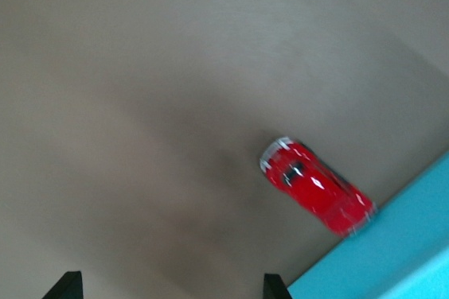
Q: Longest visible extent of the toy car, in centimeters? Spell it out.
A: Twelve centimetres.
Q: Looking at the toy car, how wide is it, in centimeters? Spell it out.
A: Four centimetres.
